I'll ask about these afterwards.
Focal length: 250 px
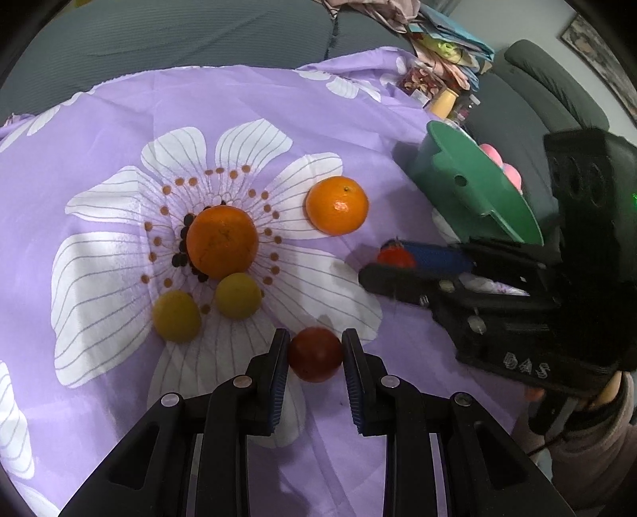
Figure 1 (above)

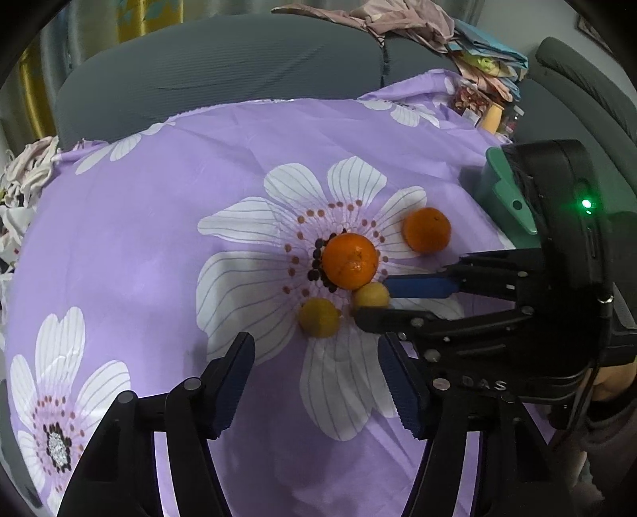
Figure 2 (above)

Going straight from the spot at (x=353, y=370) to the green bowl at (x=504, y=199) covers 8.8 inches.
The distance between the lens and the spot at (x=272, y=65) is 14.2 inches.
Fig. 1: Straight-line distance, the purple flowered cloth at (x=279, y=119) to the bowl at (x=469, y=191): 8.2 inches.
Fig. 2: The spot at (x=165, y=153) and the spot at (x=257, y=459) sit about 13.7 inches from each other.
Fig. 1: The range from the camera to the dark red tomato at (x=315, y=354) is 4.2 inches.
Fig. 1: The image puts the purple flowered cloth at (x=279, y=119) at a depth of 9.2 inches.
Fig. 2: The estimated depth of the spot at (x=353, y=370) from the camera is 6.2 inches.
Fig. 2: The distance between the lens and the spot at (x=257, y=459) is 4.2 inches.
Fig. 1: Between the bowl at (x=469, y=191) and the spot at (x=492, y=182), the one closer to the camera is the bowl at (x=469, y=191).
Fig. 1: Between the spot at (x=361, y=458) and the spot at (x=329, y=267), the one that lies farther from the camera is the spot at (x=329, y=267).
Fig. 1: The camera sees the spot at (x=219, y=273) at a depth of 5.1 inches.
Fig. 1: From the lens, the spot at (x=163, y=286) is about 4.9 inches away.
